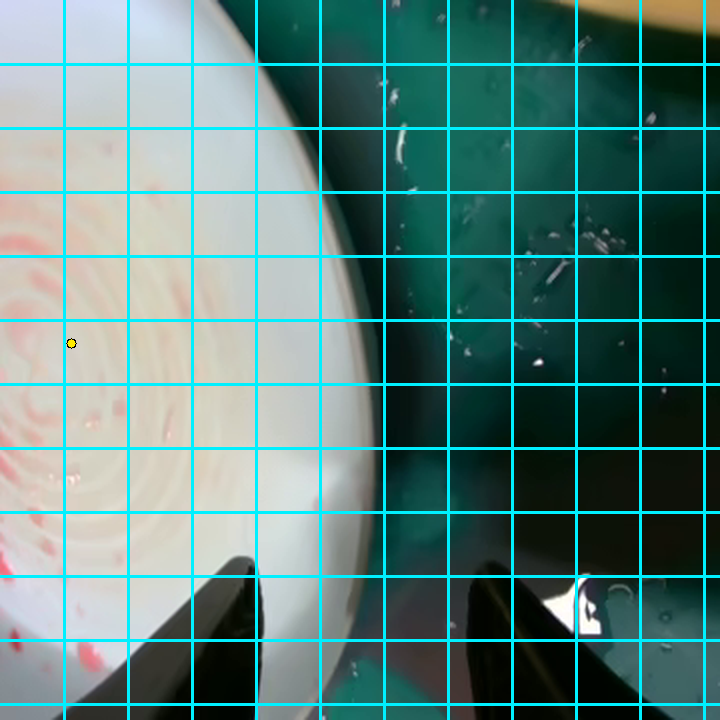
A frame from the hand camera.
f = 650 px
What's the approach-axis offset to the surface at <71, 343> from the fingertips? Around 0.056m
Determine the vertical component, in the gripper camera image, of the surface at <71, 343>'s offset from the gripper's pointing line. Up: 0.016m
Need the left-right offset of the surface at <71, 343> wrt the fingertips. Left: 0.063m
